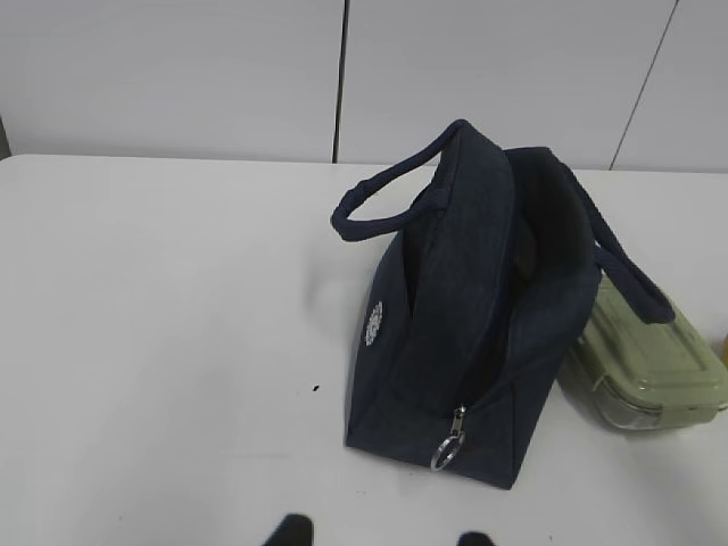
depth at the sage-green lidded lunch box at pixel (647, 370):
17 inches
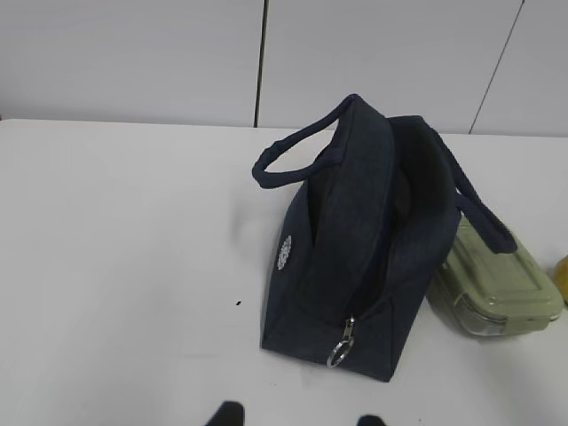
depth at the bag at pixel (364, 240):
13 inches
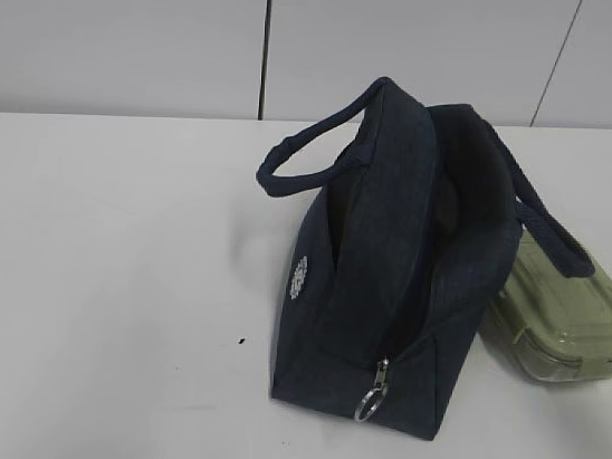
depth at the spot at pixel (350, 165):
14 inches
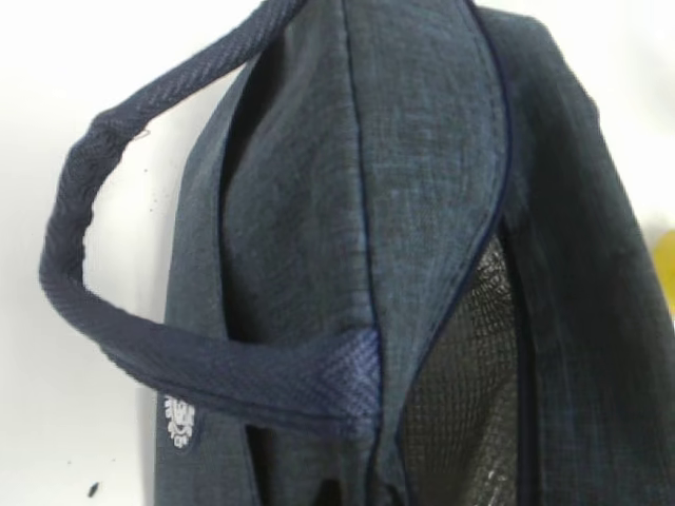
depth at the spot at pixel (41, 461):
11 inches
